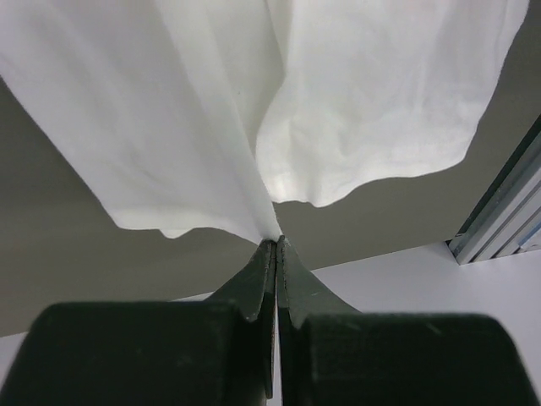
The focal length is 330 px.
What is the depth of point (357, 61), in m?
0.146
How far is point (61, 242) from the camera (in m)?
0.214
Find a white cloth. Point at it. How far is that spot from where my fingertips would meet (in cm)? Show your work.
Where the fingertips would meet: pixel (276, 246), depth ~ 14.9 cm
White cloth: pixel (188, 107), depth ~ 14.3 cm
Forward = object depth - fingertip depth = 14.3 - 14.9 = -0.6 cm
Right of the fingertips ~ -3.8 cm
Down from the fingertips ~ -6.1 cm
Total distance = sqrt(forward**2 + right**2 + down**2) = sqrt((-0.6)**2 + (-3.8)**2 + (-6.1)**2) = 7.2 cm
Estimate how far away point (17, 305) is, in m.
0.263
